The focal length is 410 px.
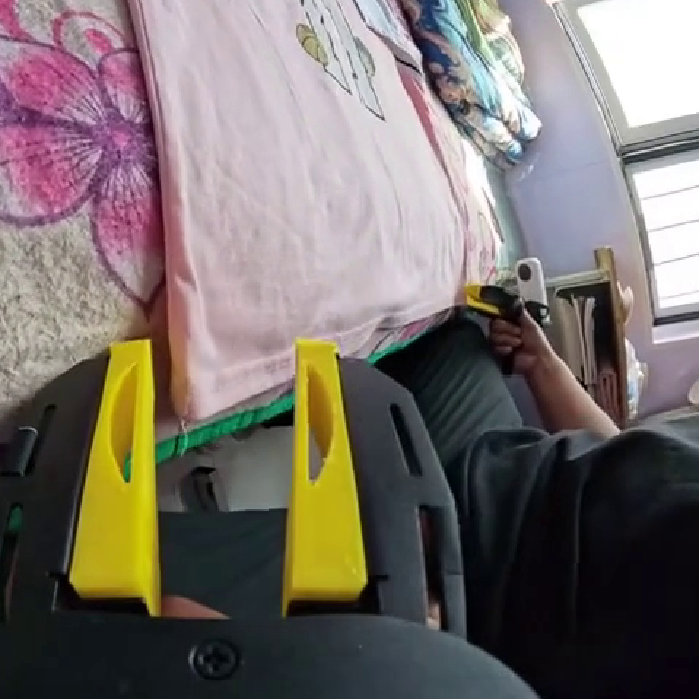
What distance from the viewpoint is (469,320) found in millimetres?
860

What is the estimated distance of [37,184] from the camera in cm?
12.3

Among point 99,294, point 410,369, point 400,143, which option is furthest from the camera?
point 410,369

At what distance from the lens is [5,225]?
110 mm

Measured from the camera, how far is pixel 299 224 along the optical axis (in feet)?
0.957

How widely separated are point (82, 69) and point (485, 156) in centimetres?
158.4

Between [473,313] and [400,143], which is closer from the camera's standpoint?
[400,143]

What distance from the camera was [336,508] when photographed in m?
0.077

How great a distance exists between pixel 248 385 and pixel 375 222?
0.808ft

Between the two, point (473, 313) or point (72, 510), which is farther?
point (473, 313)

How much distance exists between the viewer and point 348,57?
48.3cm

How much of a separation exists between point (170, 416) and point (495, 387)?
638 mm

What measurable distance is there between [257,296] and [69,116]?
14.8 cm

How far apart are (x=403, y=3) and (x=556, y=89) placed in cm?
89.7

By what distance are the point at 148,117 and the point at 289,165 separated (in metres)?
0.129

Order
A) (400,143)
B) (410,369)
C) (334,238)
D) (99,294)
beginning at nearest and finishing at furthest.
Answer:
(99,294)
(334,238)
(400,143)
(410,369)

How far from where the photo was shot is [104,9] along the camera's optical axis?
0.160m

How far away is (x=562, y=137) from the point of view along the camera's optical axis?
1553mm

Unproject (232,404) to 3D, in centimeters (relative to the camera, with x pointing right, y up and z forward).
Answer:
(-6.8, -3.3, 23.4)

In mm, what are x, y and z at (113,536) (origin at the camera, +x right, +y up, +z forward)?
(-40, -35, 61)

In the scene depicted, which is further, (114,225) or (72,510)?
(114,225)

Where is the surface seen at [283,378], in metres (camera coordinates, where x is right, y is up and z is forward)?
(-0.046, -0.021, 0.289)

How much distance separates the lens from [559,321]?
134.4cm
